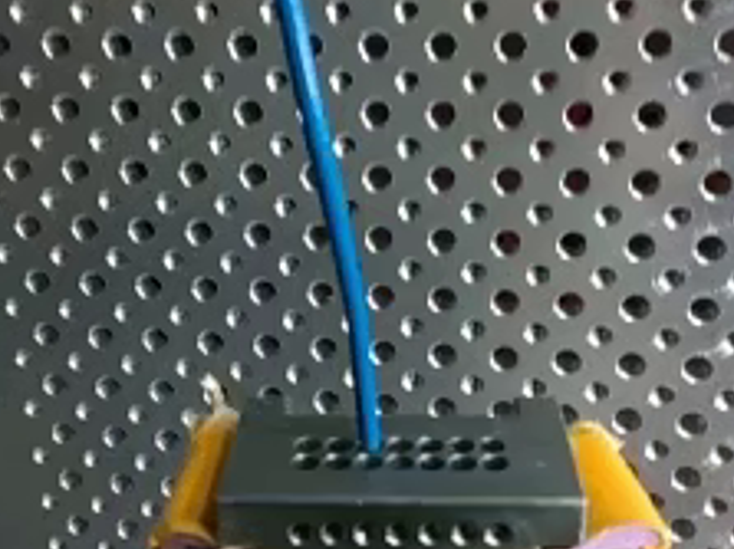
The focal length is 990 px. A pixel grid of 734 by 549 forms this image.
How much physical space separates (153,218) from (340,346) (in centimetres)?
7.5

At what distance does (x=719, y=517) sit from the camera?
0.326m

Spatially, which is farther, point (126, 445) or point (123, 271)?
point (126, 445)

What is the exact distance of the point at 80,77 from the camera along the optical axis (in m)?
0.316

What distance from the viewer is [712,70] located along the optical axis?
0.278 meters

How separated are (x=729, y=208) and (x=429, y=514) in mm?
215

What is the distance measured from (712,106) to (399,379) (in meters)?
0.130

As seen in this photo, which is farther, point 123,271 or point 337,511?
point 123,271

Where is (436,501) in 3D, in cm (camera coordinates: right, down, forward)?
(0.7, 2.4, 10.5)

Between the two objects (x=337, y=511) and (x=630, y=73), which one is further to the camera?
(x=630, y=73)

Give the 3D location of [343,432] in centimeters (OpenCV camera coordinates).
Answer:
(-0.3, 1.9, 11.7)

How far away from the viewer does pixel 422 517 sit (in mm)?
105

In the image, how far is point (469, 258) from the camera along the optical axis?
311 millimetres

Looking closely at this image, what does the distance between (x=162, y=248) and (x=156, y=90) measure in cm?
5.2

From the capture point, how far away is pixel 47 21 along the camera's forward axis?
1.020 feet

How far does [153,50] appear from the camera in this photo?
308 millimetres

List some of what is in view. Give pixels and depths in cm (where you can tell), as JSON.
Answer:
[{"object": "connector", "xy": [403, 514], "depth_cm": 10.5}, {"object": "blue cable", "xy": [327, 185]}]

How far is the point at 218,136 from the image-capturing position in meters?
0.316
